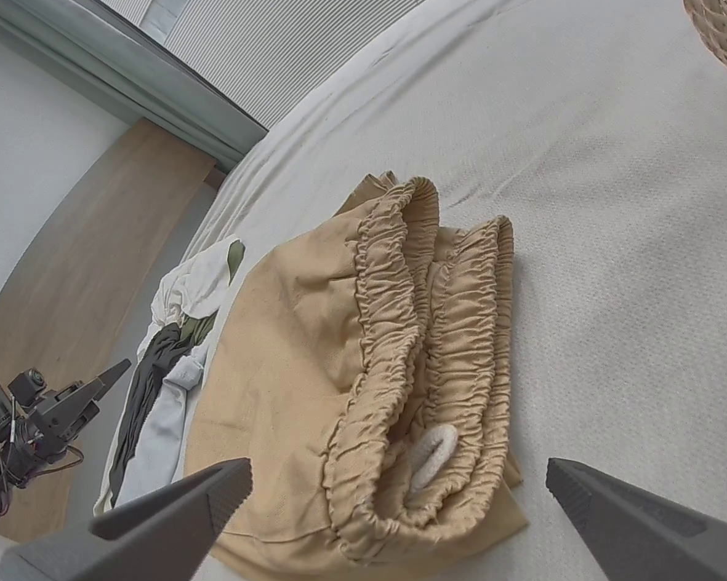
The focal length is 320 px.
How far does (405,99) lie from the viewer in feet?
1.101

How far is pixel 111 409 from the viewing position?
76.1 centimetres

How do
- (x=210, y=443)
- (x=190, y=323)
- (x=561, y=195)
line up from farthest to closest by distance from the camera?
(x=190, y=323), (x=210, y=443), (x=561, y=195)

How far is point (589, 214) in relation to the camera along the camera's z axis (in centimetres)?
11.9

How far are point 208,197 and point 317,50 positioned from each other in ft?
2.418

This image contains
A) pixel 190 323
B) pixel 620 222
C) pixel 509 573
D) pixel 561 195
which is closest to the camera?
pixel 509 573

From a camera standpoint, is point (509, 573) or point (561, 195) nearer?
point (509, 573)

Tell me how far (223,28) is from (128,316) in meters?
1.075

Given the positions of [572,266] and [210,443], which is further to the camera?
[210,443]

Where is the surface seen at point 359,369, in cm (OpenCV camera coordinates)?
(-0.2, 3.3, 13.3)

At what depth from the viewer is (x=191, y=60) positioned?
1052 mm

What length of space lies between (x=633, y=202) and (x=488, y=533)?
0.143 metres

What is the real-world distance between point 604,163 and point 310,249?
17.2cm

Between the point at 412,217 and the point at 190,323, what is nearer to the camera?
the point at 412,217

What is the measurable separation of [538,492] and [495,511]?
0.055 feet

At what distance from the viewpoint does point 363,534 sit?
0.073 meters

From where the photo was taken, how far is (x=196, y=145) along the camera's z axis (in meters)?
1.231

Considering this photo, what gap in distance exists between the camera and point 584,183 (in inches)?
4.99

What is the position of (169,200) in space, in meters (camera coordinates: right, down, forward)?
(-0.743, -0.343, 1.108)

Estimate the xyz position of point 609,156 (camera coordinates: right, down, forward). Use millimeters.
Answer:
(117, -67, 121)

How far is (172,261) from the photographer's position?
1.082m

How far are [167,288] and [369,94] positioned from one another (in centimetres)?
50.4

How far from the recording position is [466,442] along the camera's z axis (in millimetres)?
97
